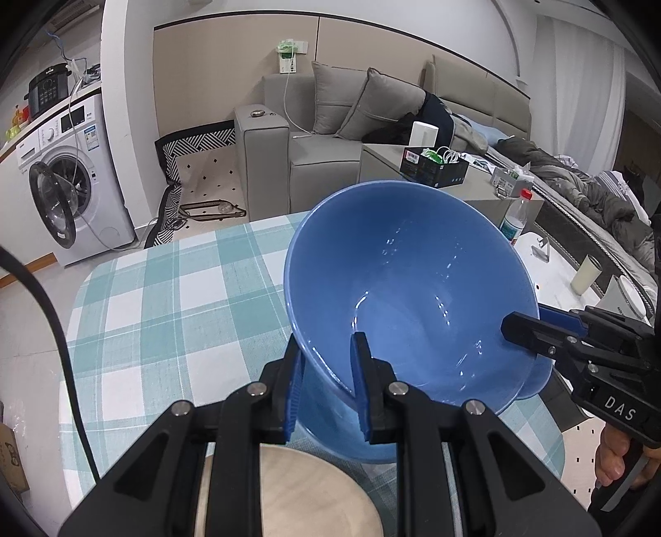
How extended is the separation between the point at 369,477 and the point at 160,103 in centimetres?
187.6

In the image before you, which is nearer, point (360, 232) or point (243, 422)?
point (243, 422)

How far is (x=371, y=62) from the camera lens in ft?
4.330

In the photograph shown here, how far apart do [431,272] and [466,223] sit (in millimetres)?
50

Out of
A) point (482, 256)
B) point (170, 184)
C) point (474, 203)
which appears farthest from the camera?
point (170, 184)

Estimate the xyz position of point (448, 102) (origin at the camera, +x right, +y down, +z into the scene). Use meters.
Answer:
(0.972, -1.395, 1.539)

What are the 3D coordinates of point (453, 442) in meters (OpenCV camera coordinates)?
(0.041, 0.055, 0.062)

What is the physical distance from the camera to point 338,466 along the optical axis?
21.0cm

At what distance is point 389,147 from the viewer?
82.9 centimetres

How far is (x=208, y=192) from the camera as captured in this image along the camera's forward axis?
1.487 m

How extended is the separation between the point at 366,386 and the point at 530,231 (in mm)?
1248

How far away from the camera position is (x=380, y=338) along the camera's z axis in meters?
0.181

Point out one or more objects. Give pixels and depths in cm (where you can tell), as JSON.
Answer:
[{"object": "checked table", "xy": [165, 310], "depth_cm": 32.7}, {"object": "washing machine", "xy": [70, 193]}, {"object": "beige plate", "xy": [298, 496]}, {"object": "sofa", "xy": [322, 157], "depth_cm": 105.0}, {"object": "large blue bowl", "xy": [413, 289], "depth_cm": 20.0}]

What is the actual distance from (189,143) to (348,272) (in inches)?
66.00

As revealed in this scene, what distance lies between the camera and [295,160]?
1003mm

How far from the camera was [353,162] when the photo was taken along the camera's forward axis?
1050 mm

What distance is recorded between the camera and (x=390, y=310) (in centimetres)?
19.3

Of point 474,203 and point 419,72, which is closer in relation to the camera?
point 474,203
